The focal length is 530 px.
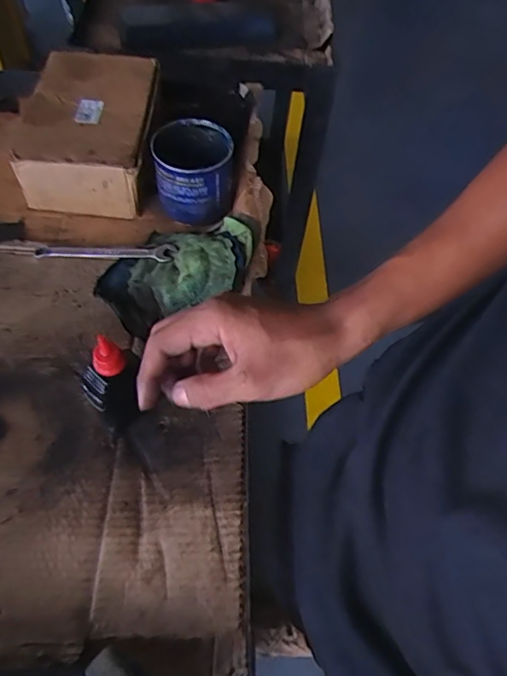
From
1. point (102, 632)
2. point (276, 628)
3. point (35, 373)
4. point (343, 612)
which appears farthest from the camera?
point (276, 628)

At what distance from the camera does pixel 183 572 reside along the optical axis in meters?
0.47

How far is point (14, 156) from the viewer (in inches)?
25.38

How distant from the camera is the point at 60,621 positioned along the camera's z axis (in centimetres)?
44.2

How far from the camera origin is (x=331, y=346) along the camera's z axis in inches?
14.35

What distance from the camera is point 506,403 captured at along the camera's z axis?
0.26m

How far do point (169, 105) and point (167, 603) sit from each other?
2.337 feet

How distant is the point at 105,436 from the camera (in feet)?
1.74

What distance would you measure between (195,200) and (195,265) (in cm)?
10.7

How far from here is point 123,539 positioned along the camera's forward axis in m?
0.48

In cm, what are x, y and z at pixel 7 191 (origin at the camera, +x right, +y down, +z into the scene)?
(-34.2, -20.3, 73.2)

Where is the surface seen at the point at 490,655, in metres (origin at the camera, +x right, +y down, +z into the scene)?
(0.110, 0.147, 0.245)

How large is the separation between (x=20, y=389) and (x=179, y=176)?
0.998ft

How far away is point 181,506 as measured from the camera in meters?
0.50

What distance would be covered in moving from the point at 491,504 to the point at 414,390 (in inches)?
3.79

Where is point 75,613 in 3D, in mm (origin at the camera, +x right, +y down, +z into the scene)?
(-151, 233, 447)

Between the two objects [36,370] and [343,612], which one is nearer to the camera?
[343,612]

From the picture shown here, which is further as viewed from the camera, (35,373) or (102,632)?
(35,373)

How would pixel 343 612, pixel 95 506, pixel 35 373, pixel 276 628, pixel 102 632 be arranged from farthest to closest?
pixel 276 628, pixel 35 373, pixel 95 506, pixel 102 632, pixel 343 612

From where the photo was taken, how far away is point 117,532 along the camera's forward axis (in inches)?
19.14

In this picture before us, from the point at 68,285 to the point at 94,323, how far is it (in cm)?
6.4

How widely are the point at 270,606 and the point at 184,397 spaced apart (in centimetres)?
91.1

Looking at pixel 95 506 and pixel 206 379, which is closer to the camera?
pixel 206 379
